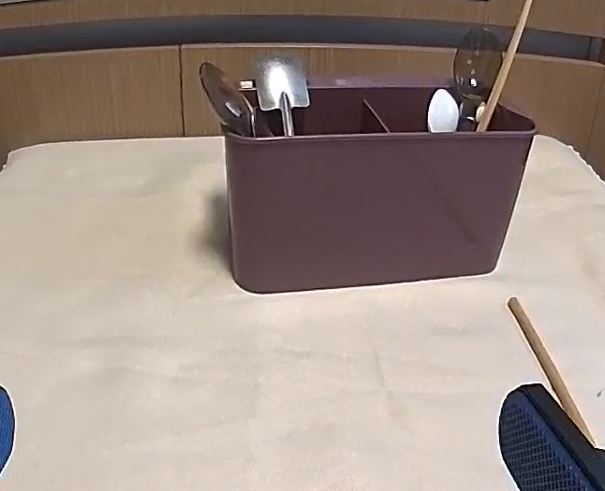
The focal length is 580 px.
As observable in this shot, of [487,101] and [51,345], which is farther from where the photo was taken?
[487,101]

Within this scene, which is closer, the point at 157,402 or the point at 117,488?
the point at 117,488

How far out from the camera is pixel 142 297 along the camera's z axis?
1.118 ft

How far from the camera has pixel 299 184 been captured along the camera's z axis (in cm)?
31.1

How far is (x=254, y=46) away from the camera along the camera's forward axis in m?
0.503

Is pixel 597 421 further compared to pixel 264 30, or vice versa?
pixel 264 30

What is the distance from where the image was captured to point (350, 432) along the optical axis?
26.8cm

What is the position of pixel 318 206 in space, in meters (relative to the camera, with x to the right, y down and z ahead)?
(0.009, -0.022, 0.321)

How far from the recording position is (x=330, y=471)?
0.248 metres

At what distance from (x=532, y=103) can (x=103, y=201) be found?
1.411 feet

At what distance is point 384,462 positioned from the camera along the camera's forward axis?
0.254 m

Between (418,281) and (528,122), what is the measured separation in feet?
0.406

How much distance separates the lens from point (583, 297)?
35.3cm

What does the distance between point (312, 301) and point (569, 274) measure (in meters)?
0.184

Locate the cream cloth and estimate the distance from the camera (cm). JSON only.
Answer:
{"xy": [159, 377], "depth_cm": 29.0}

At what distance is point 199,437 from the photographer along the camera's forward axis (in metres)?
0.261

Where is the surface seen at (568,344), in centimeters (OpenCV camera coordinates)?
(16.0, 6.1, 31.8)

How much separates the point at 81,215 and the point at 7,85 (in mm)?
190

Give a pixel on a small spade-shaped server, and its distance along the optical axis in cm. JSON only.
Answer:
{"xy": [281, 92], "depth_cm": 35.4}
